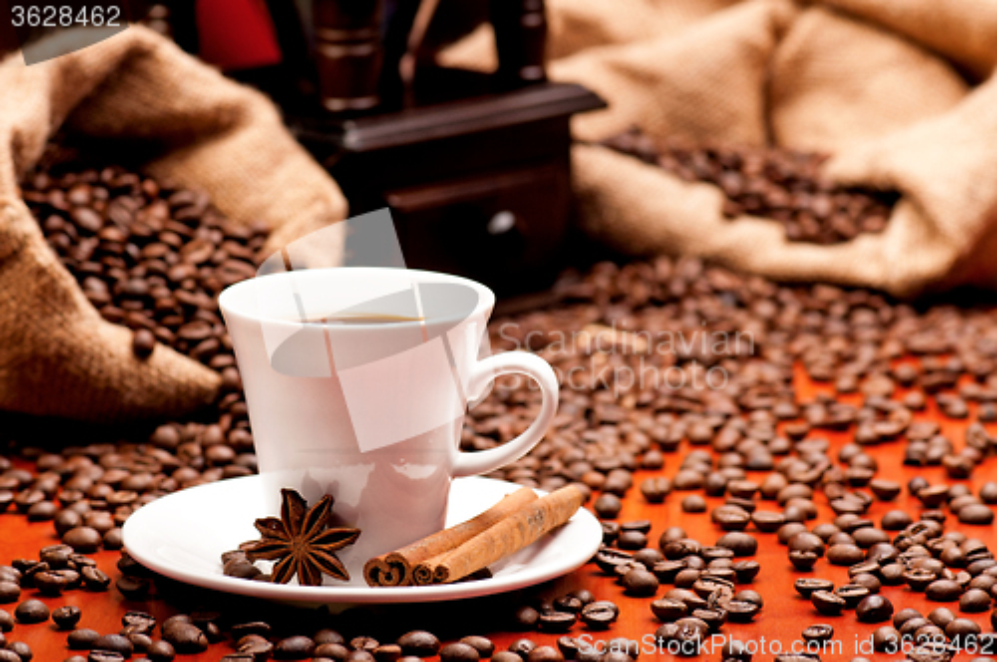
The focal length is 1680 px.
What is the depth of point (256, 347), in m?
0.492
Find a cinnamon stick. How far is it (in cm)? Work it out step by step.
Location: (439, 543)
Edges: (367, 581), (535, 493)
Apparent size = sqrt((535 - 367)**2 + (581 - 493)**2) = 190 px
Actual size ~ 5.5 cm
Distance = focal length * actual size / apparent size = 1680 * 5.5 / 190 = 48.6 cm
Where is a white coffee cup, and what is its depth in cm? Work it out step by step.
Location: (371, 391)
Edges: (240, 284), (467, 475)
Apparent size = sqrt((467 - 240)**2 + (475 - 284)**2) = 297 px
Actual size ~ 8.8 cm
Distance = focal length * actual size / apparent size = 1680 * 8.8 / 297 = 49.8 cm
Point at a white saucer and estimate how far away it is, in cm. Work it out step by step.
Location: (240, 501)
Edges: (124, 537), (591, 553)
Apparent size = sqrt((591 - 124)**2 + (553 - 537)**2) = 467 px
Actual size ~ 14.4 cm
Distance = focal length * actual size / apparent size = 1680 * 14.4 / 467 = 51.8 cm
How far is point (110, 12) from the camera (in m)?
0.728
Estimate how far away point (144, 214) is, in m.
0.713
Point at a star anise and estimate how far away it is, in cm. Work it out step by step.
Location: (302, 541)
Edges: (244, 543), (351, 543)
Apparent size = 351 - 244 = 107 px
Actual size ~ 3.1 cm
Distance = focal length * actual size / apparent size = 1680 * 3.1 / 107 = 48.7 cm
